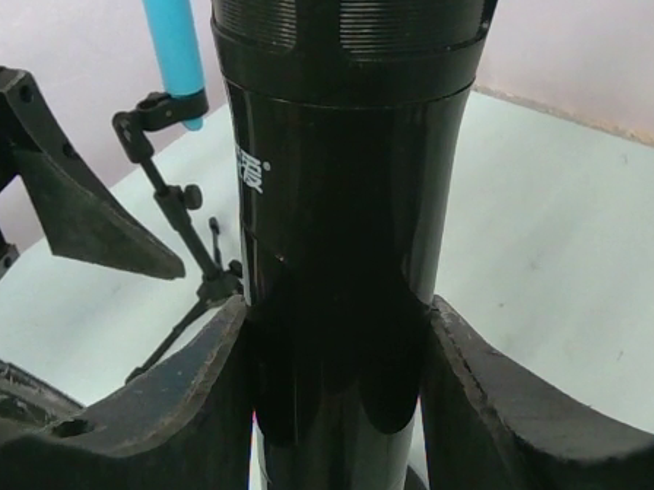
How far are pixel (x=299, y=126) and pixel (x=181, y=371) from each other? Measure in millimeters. 42 mm
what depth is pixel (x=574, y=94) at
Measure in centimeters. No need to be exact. 69 cm
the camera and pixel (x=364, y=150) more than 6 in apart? no
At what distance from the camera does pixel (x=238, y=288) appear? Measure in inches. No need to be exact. 24 in
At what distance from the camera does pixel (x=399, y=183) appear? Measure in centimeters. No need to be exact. 9 cm
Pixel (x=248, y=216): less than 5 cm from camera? no
